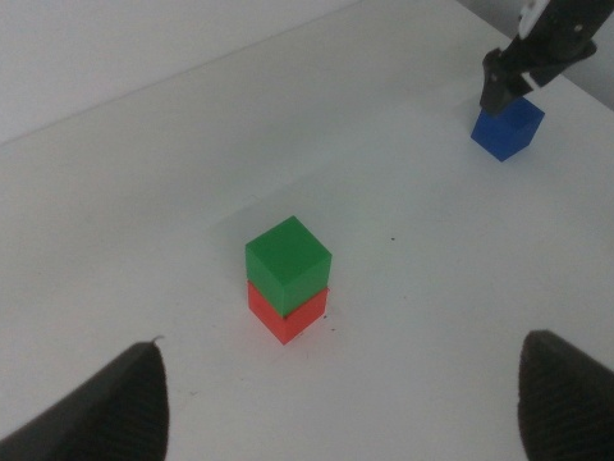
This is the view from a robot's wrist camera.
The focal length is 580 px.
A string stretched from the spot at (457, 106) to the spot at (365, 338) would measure 0.35 m.
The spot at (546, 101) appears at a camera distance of 0.74 m.
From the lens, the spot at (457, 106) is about 0.73 m away.
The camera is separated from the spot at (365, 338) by 0.53 m.
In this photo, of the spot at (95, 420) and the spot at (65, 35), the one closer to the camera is the spot at (95, 420).
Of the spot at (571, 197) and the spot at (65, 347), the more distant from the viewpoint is the spot at (571, 197).
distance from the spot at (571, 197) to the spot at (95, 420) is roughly 0.65 m
